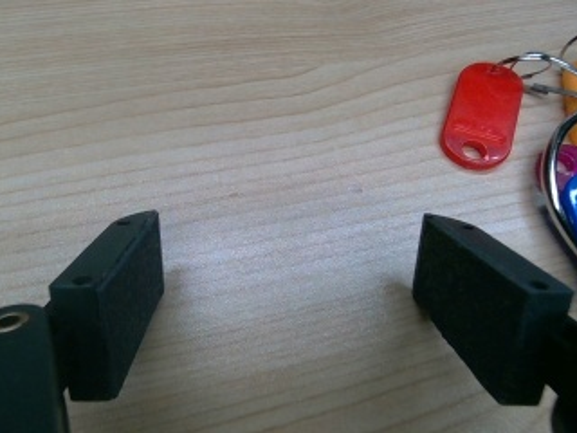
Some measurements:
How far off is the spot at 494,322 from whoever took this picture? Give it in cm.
Roughly 7.2 cm.
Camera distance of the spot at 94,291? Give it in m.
Roughly 0.059 m.
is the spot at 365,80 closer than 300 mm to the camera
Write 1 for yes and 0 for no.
1
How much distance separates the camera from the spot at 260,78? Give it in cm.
Roughly 14.5 cm.
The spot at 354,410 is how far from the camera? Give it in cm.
Roughly 9.5 cm.
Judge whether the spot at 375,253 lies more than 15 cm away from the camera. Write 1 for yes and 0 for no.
0
